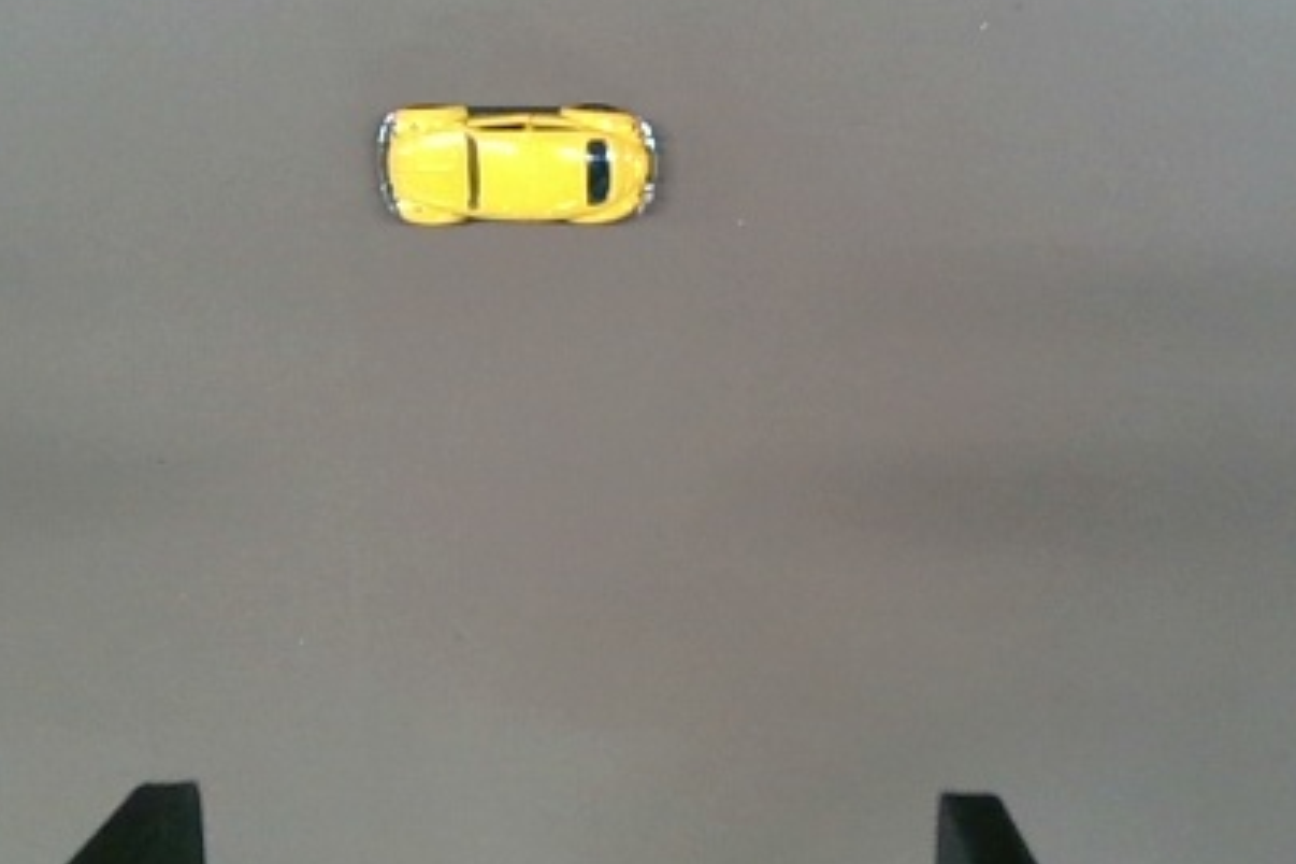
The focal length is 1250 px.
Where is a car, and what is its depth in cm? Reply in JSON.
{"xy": [578, 166], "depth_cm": 48.8}
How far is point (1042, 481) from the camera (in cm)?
56.6
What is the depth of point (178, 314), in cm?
53.3
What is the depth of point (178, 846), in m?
0.143
